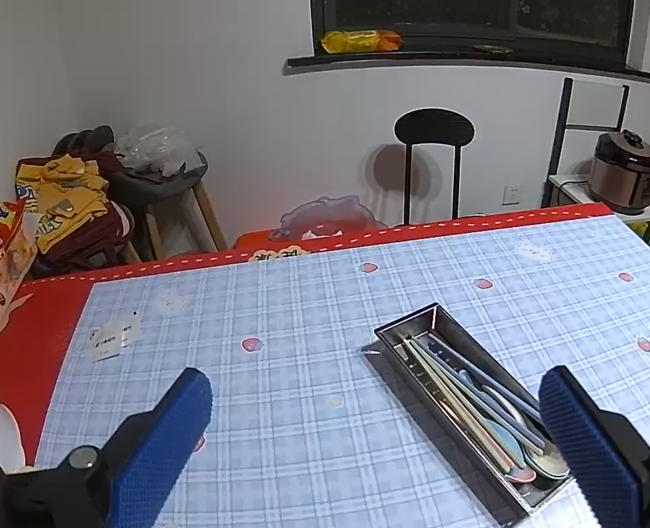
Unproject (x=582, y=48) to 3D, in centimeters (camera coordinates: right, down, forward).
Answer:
(106.7, -92.8, 131.7)

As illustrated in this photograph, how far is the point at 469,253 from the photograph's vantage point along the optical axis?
2.170 ft

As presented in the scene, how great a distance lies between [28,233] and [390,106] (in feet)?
3.755

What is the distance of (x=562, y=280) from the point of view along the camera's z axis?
22.89 inches

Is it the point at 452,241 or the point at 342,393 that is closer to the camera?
the point at 342,393

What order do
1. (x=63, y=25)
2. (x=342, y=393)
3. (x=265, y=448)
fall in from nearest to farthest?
(x=265, y=448) < (x=342, y=393) < (x=63, y=25)

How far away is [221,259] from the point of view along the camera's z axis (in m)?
0.705

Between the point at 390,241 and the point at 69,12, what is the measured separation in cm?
125.8

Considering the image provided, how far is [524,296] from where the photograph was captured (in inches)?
22.27

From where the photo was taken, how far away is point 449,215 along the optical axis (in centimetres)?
158.0

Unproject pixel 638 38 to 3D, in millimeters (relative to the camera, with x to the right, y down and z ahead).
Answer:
(1344, -1011, 1211)

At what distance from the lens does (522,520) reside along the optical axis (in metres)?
0.315

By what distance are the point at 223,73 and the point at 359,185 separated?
0.624 metres

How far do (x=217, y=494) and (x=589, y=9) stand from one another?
198.6 centimetres

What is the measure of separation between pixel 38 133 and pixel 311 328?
1025mm

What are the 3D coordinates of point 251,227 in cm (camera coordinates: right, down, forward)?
(-27.2, -13.2, 150.5)

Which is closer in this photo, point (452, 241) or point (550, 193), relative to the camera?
point (452, 241)

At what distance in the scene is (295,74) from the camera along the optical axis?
1.215 metres

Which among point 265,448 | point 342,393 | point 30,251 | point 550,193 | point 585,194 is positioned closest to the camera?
point 265,448

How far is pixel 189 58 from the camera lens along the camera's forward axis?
1.137 m

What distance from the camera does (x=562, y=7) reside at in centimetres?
122.5

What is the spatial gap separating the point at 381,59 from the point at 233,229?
793 millimetres

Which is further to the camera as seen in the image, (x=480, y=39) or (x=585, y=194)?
(x=585, y=194)
